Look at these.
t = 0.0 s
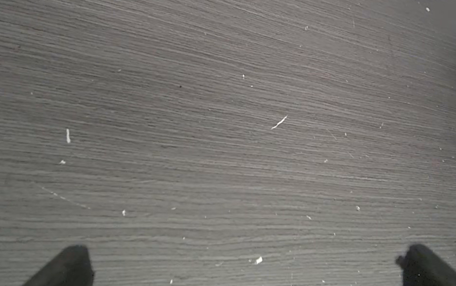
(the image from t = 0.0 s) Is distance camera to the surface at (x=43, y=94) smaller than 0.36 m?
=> Yes.
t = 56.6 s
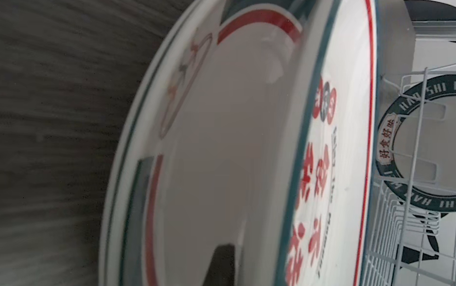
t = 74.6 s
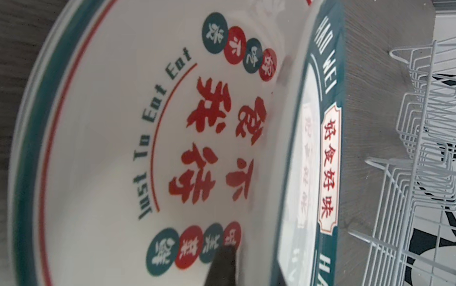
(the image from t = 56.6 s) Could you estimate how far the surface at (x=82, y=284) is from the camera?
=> 0.127 m.
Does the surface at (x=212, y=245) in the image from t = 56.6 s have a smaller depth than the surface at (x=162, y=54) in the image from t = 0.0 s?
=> Yes.
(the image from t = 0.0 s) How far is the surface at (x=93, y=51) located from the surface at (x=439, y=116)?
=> 0.429 m.
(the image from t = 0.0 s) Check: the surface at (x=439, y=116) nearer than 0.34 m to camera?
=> No.
